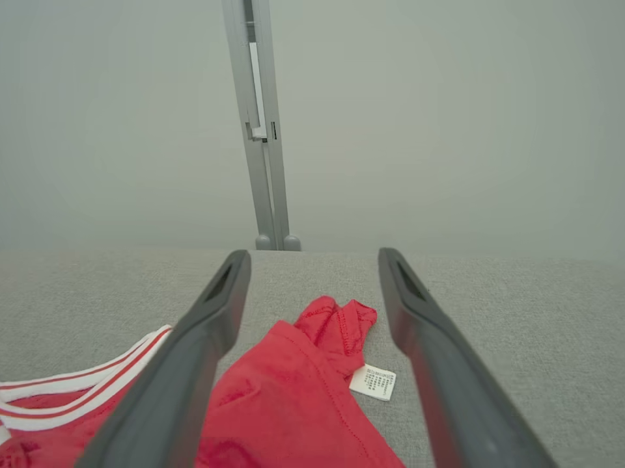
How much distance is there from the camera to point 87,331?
1.016 ft

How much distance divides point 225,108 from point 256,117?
0.065 meters

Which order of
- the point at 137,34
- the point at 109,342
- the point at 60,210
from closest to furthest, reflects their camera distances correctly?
the point at 109,342, the point at 137,34, the point at 60,210

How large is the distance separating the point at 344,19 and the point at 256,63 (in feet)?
0.585

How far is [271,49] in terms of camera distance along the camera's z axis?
586 mm

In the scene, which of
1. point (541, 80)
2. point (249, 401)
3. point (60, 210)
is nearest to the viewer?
point (249, 401)

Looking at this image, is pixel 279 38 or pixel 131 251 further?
pixel 279 38

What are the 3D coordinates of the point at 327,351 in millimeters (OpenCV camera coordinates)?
(12, 96, 262)

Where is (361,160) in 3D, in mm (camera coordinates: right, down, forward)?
(98, -149, 655)

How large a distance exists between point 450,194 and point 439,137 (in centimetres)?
11.9

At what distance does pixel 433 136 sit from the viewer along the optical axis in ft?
2.015

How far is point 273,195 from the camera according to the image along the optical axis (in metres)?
0.719

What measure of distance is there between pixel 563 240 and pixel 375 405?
2.145 ft

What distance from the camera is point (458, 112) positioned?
1.934ft

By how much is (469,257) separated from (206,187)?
561 millimetres

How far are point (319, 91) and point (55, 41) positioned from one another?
22.24 inches

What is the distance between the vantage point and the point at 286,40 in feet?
1.892

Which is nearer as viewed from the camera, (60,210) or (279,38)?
(279,38)

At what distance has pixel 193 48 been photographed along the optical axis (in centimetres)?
60.2

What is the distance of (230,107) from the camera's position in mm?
643

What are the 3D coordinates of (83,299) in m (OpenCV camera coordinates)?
(-0.263, 0.076, 0.356)

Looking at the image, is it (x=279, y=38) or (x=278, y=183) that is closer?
(x=279, y=38)

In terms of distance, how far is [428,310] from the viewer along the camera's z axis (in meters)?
0.082
